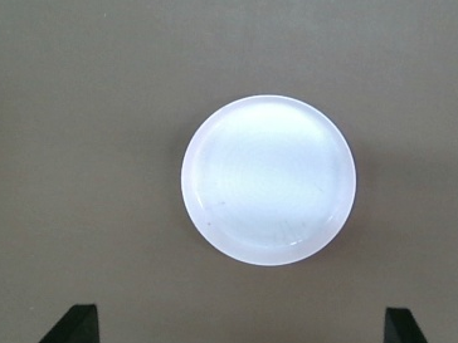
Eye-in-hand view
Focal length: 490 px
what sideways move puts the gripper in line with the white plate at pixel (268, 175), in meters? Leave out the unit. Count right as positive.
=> +0.003
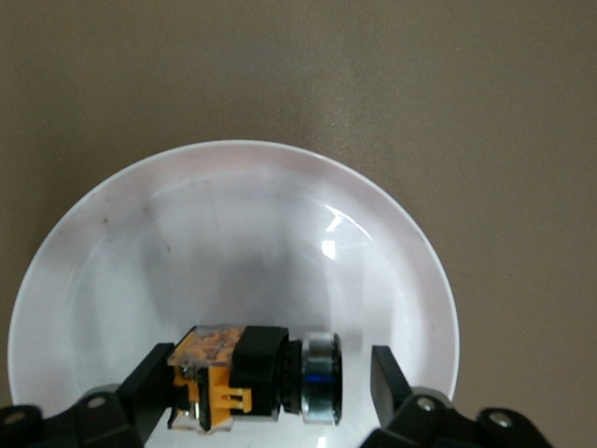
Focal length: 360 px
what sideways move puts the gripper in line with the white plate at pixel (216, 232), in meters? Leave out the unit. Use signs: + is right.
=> -0.026
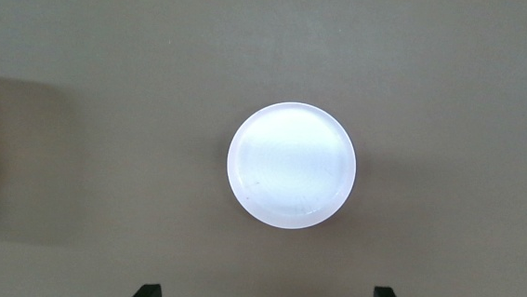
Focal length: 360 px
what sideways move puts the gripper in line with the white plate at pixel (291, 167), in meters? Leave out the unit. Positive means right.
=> +0.009
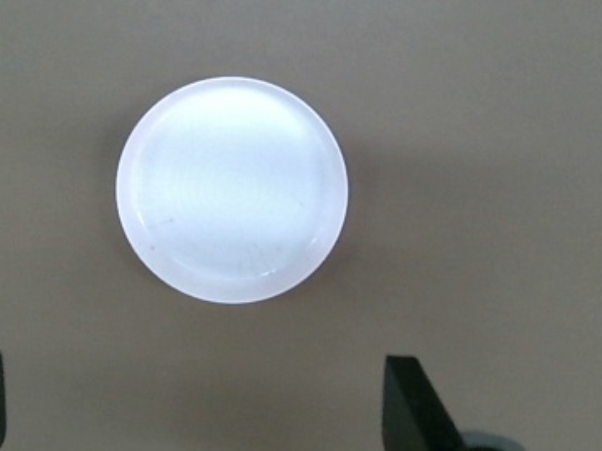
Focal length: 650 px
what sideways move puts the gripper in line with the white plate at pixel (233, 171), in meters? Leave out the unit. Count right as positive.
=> +0.006
